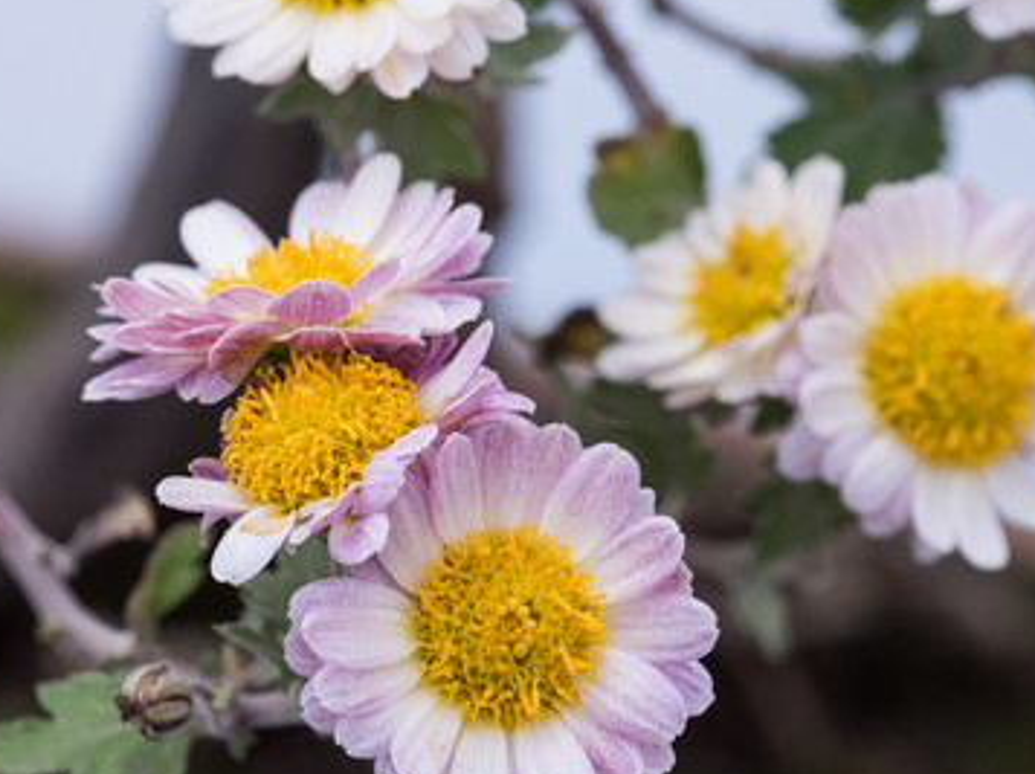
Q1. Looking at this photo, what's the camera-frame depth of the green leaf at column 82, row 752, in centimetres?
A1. 25.7 cm

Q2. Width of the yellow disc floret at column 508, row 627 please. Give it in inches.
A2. 0.7 in

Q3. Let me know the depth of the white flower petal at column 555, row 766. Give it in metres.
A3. 0.218 m

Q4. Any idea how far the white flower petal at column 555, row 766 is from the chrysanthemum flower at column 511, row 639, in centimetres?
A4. 1.2 cm

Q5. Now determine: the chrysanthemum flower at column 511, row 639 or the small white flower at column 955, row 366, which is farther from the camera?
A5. the small white flower

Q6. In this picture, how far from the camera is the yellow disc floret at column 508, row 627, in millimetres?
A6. 222 mm

